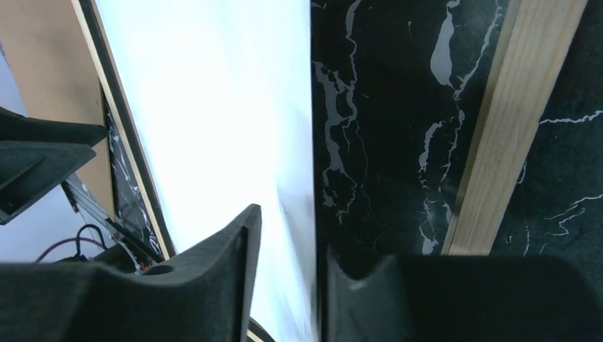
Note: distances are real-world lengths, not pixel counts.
A straight line from the spot at x=336, y=255 to the spot at x=402, y=144 would be 3 inches long.
Measured from the camera, the spot at x=402, y=144 is 6 inches away.
The distance from the camera to the spot at x=336, y=255 is 4 inches.
Out of the spot at x=296, y=187 and the spot at x=176, y=273, the one further from the camera is the spot at x=296, y=187.
In this image, the depth of the spot at x=543, y=41 is roughly 4 inches.
From the lens, the spot at x=597, y=89 is about 4 inches away.
Measured from the camera, the spot at x=237, y=271 is 5 inches away.
